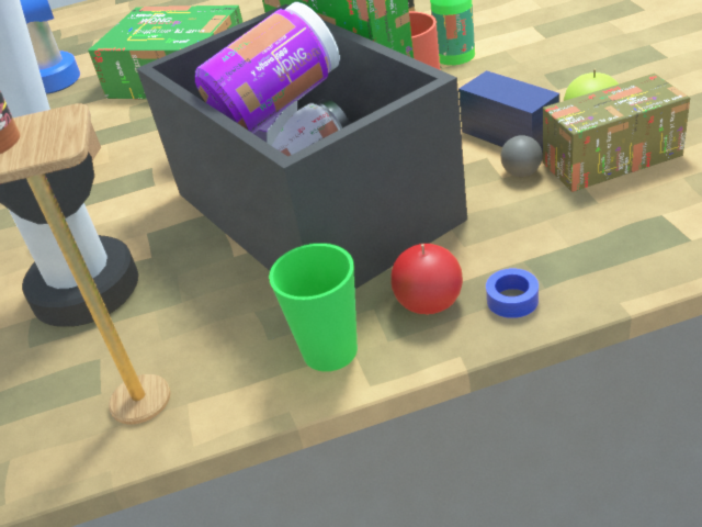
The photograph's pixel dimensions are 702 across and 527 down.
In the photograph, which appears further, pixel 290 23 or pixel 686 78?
pixel 686 78

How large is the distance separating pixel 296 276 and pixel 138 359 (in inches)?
7.31

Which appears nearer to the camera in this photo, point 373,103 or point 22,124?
point 22,124

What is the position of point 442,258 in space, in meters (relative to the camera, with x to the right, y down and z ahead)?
(0.084, -0.005, 0.763)

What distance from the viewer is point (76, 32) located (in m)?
1.480

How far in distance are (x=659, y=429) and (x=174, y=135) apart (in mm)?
1060

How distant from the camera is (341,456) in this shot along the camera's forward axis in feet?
5.175

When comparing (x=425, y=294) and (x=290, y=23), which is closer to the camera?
(x=425, y=294)

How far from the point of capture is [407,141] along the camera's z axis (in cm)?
78.8

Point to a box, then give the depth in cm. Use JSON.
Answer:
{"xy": [614, 131], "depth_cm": 87.5}

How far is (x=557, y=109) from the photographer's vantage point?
0.901 metres

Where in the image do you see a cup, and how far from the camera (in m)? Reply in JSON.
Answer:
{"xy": [320, 314], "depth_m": 0.700}

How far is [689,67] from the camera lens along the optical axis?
1072mm

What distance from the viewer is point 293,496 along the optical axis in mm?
1523

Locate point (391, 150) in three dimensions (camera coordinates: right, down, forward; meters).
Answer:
(0.038, -0.105, 0.781)

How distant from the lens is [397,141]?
780 mm

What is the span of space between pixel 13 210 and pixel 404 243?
1.226 ft

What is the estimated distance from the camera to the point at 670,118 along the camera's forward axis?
88.9 cm

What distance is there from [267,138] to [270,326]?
8.01 inches

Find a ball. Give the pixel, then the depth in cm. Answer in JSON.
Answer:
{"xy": [521, 156], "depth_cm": 91.1}
